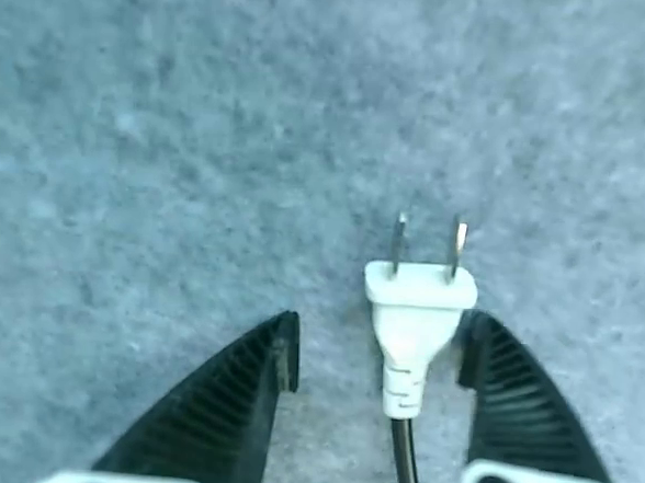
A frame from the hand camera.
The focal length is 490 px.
(1) Camera distance of pixel (x=275, y=474)? In inches, please.
Solution: 5.4 inches
(2) Say the depth of pixel (x=564, y=283). In inches, please.
Solution: 4.6 inches
(3) What distance is there between pixel (x=46, y=116) and pixel (x=296, y=324)? In inches, please.
Solution: 2.7 inches
(4) Tell me how far into the scene pixel (x=191, y=331) sits, measured from the camera. In inches, please.
Solution: 4.7 inches
(5) Give me the depth of pixel (x=208, y=317). In inches, please.
Solution: 4.7 inches
